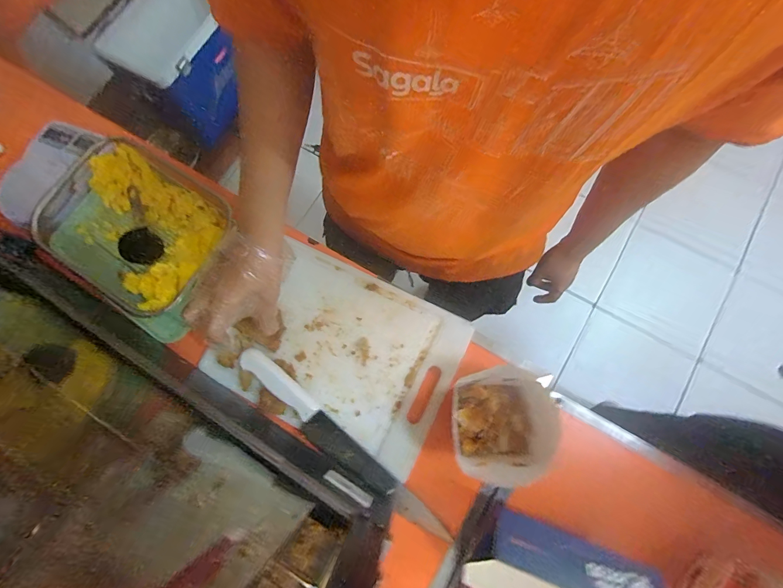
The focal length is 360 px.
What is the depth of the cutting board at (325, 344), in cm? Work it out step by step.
Edge pixels: (205, 352), (415, 465)
Physical span ≈ 35.3 cm
Span in pixels = √((415 - 205)² + (465 - 352)²) = 238 px
Distance = focal length × physical span / span in pixels = 360 × 35.3 / 238 = 53.4 cm
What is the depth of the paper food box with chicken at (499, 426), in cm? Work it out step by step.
Edge pixels: (506, 364), (506, 488)
Physical span ≈ 16.6 cm
Span in pixels = 488 - 364 = 124 px
Distance = focal length × physical span / span in pixels = 360 × 16.6 / 124 = 48.2 cm
